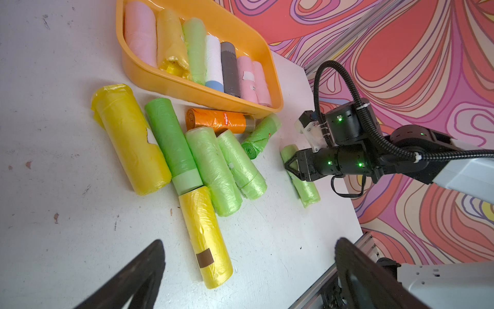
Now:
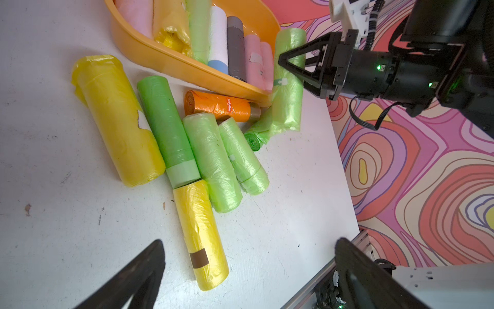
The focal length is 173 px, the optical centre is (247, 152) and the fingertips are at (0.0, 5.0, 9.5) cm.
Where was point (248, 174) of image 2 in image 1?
[246, 180]
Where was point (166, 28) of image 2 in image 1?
[169, 58]
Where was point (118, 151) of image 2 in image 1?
[130, 164]
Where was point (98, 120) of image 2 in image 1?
[113, 138]
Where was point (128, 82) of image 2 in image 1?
[137, 105]
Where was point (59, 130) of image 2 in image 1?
[80, 149]
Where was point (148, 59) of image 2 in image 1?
[154, 84]
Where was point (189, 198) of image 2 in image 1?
[193, 202]
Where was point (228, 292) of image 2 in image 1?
[233, 293]
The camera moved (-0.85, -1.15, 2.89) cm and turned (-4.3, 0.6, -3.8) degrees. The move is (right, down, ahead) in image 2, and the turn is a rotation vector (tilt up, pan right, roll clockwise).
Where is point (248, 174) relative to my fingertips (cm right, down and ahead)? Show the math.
In image 1: (246, 180)
Lens distortion: small
Without the rotation = (246, 180) rotated by (4.3, -0.6, 3.8) degrees = (243, 167)
Shift in y = 167 − 174 = -7 px, too small to triangulate
Depth ≈ 30.0 cm
Right of the camera = (x − centre x) × depth ÷ focal length = (248 − 247) × 30.0 ÷ 173 = 0.2 cm
Down from the camera = (y − centre y) × depth ÷ focal length = (174 − 152) × 30.0 ÷ 173 = 3.8 cm
From the fingertips = (right, down, depth) − fingertips = (0.2, 3.8, 30.0) − (0.0, 5.0, 9.5) = (0.2, -1.2, 20.5) cm
Between the fingers? no
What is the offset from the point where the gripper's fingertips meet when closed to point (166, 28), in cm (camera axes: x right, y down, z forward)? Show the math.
In image 1: (169, 58)
Lens distortion: small
Without the rotation = (169, 58) rotated by (4.3, -0.6, 3.8) degrees = (170, 35)
Shift in y = 35 − 28 = 7 px, too small to triangulate
Depth ≈ 22.6 cm
Right of the camera ≈ -10.6 cm
Down from the camera ≈ -15.1 cm
From the fingertips = (right, down, depth) − fingertips = (-10.6, -15.1, 22.6) − (0.0, 5.0, 9.5) = (-10.6, -20.1, 13.1) cm
Between the fingers? no
